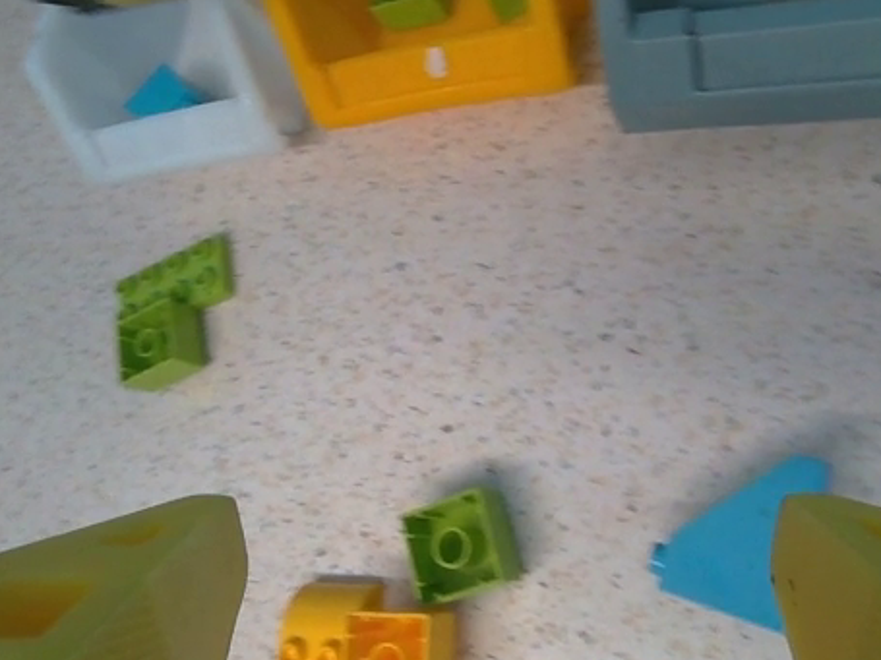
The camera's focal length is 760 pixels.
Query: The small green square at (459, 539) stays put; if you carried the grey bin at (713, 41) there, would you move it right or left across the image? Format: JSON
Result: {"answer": "left"}
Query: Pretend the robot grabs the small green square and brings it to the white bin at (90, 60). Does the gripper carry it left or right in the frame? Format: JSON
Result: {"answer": "left"}
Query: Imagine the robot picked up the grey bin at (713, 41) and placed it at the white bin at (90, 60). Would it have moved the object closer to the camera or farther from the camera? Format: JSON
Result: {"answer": "farther"}
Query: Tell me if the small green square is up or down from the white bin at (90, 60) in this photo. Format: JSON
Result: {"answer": "down"}
